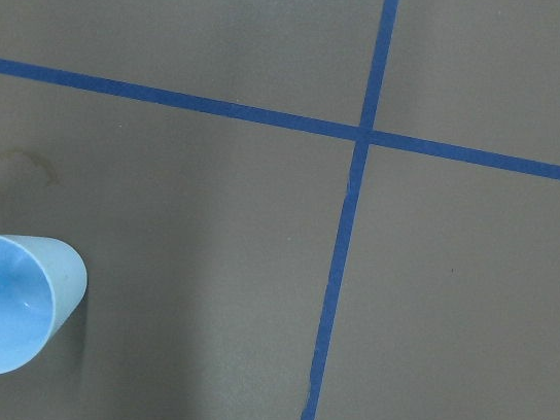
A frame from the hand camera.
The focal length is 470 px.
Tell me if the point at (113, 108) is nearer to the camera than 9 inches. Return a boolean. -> false
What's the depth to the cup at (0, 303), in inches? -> 12.6
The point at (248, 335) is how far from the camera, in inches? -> 13.5
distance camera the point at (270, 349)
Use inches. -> 13.6
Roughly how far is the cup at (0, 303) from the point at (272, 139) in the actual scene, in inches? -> 8.7
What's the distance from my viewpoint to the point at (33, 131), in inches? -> 12.8
